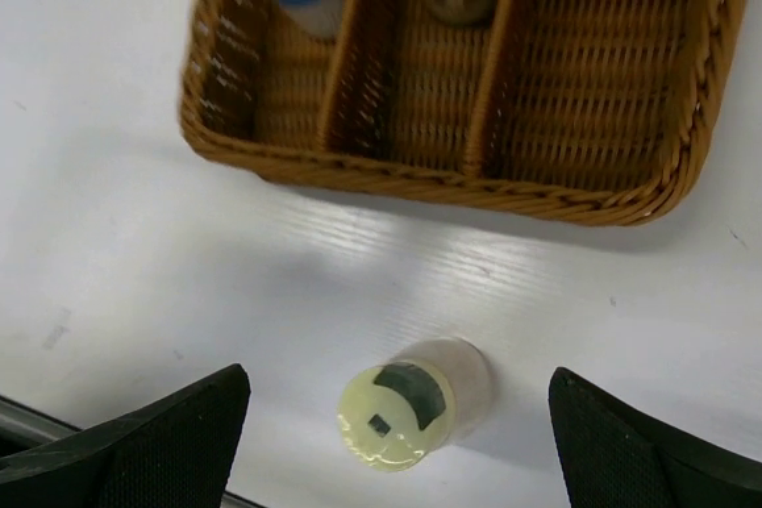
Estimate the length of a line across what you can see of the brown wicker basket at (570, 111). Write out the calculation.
Actual size: about 29.1 cm
Opposite edges: (180, 112), (717, 112)
Size in the image = 717 - 180 = 537 px
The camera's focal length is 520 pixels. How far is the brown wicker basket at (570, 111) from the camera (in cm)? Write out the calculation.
Depth = focal length * actual size / size in the image = 520 * 29.1 / 537 = 28.2 cm
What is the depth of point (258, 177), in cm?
36.6
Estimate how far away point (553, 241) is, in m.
0.306
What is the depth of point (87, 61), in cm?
41.4
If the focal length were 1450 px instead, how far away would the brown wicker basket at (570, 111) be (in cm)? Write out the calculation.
Depth = focal length * actual size / size in the image = 1450 * 29.1 / 537 = 78.6 cm
